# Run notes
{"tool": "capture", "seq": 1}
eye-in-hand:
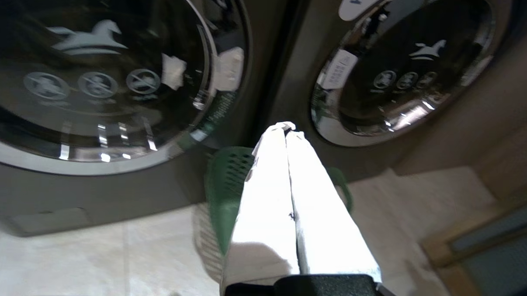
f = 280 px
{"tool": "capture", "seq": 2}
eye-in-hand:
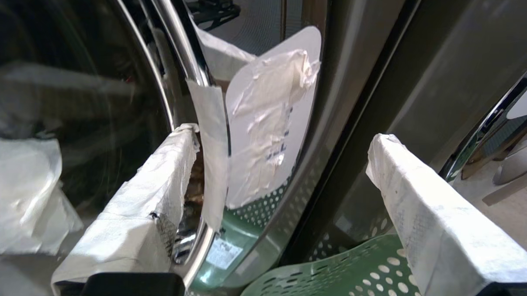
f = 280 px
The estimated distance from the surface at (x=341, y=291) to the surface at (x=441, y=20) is four hundred sixty-four millimetres.
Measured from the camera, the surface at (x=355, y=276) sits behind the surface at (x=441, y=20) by two hundred eighty-nine millimetres.
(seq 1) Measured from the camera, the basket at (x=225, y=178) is seven hundred ninety-two millimetres away.
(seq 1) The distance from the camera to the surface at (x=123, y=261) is eight hundred thirty-six millimetres.
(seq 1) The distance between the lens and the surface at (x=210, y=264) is eight hundred seventy-five millimetres.
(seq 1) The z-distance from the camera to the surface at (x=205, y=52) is five hundred twenty-one millimetres.
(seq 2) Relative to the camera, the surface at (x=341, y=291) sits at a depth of five hundred millimetres.
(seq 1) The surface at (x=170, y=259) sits eight hundred sixty-five millimetres from the camera.
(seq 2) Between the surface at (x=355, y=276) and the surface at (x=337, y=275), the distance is twenty-eight millimetres.
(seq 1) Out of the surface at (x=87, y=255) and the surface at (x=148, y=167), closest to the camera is the surface at (x=148, y=167).
